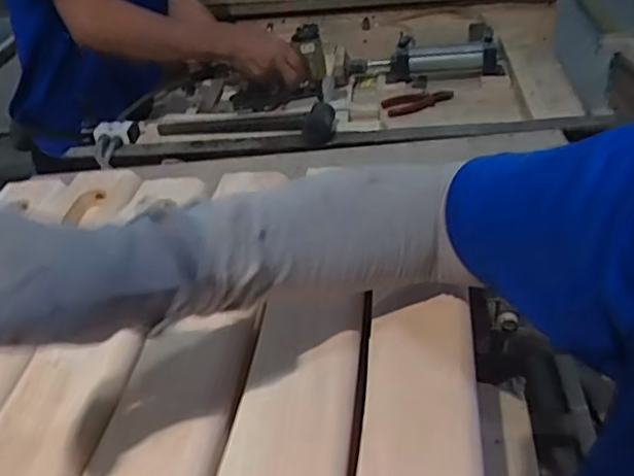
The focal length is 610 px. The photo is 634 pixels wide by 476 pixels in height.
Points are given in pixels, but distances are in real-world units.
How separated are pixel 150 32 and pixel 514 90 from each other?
0.76m

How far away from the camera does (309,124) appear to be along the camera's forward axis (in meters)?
1.05

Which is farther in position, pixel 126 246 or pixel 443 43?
pixel 443 43

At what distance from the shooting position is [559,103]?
1.25 metres

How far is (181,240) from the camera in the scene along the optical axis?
0.27 metres

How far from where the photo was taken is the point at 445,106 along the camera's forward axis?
1.29 meters

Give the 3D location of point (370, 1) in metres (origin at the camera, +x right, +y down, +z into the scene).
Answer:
(0.127, -0.564, 1.461)

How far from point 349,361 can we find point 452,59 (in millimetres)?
1114

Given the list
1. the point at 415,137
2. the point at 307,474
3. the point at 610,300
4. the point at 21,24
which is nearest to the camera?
the point at 610,300

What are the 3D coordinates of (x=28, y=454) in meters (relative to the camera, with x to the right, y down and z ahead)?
(-0.169, 0.127, 0.358)

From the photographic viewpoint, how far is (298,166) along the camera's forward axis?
924 millimetres

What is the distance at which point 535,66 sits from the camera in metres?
1.26

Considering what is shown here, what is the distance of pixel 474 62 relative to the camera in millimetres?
1353

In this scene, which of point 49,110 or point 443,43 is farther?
point 443,43

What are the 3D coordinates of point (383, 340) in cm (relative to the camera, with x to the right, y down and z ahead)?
(4.3, 6.6, 39.4)

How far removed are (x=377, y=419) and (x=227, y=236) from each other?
14.3 cm

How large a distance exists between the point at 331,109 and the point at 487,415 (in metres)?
0.62

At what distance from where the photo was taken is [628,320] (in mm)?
277

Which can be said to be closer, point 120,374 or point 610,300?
point 610,300

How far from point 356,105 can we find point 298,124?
0.15 metres

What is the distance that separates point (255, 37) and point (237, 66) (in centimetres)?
8.8

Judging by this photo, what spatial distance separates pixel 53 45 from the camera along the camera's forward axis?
3.614 ft

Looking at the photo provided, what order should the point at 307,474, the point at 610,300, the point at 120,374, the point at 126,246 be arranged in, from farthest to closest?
1. the point at 120,374
2. the point at 307,474
3. the point at 610,300
4. the point at 126,246
